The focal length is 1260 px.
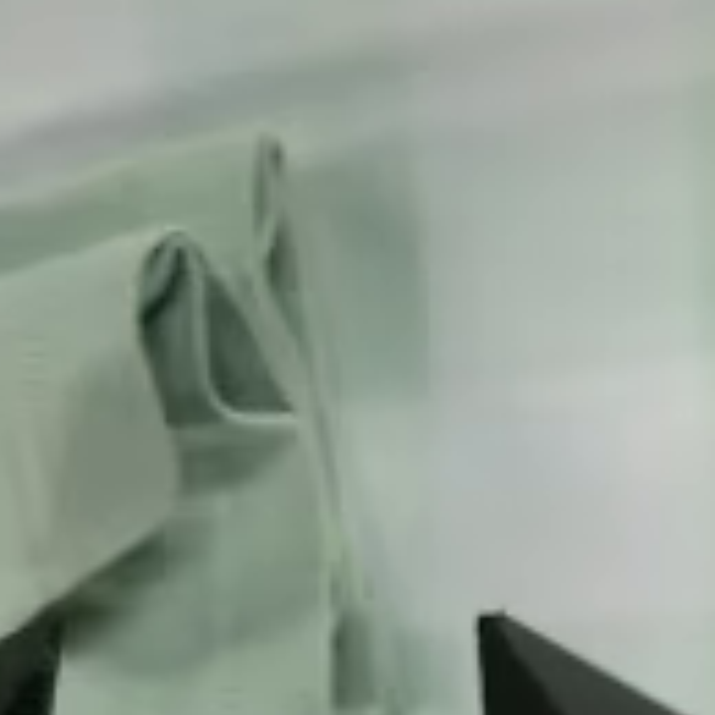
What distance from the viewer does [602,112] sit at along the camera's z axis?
0.204 meters

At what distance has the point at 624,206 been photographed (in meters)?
0.206

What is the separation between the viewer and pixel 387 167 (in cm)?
21.3

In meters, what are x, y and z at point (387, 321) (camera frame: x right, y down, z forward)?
(0.005, -0.006, 0.217)

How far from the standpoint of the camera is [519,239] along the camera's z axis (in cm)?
21.0

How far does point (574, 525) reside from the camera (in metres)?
0.210

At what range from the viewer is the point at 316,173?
0.215m

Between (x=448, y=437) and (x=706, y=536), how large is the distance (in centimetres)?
4.4

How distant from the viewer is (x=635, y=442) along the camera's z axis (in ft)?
0.675

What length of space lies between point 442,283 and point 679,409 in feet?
0.142

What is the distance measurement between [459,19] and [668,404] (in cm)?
7.0

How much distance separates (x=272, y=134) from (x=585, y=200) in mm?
53

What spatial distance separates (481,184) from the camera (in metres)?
0.210

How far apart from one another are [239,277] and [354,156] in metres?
0.029

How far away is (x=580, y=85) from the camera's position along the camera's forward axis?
0.201 metres

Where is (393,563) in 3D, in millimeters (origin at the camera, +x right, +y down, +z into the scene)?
(6, 37, 223)

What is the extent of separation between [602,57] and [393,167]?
0.037m

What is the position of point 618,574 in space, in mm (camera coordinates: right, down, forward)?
(43, 36, 209)
